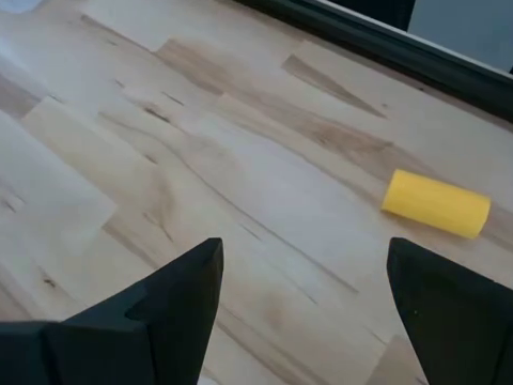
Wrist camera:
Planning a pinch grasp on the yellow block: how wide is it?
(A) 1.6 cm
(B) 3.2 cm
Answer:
B
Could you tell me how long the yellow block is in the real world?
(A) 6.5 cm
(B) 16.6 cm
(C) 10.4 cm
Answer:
A
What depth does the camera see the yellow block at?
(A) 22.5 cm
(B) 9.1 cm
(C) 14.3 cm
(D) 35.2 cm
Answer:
A
